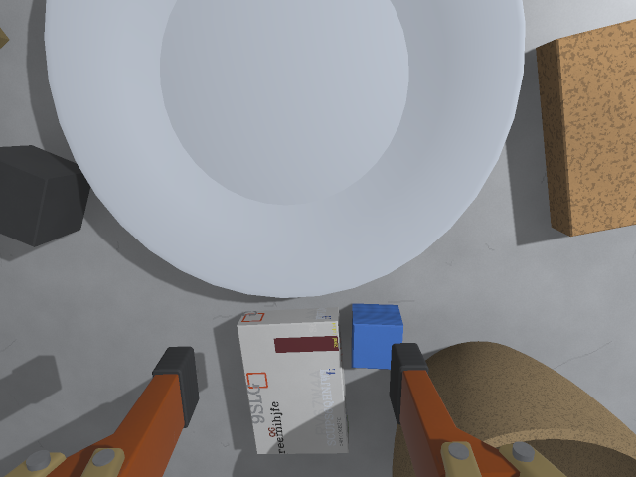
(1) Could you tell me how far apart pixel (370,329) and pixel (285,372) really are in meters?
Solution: 0.06
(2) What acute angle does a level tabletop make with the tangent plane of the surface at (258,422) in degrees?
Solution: 1
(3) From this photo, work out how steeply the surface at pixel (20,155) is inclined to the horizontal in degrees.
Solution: 90
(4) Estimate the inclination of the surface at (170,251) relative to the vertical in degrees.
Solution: 66
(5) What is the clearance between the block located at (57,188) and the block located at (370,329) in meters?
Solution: 0.18
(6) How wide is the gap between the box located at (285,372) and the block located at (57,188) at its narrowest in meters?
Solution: 0.12
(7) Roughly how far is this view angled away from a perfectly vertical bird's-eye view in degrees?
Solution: 16
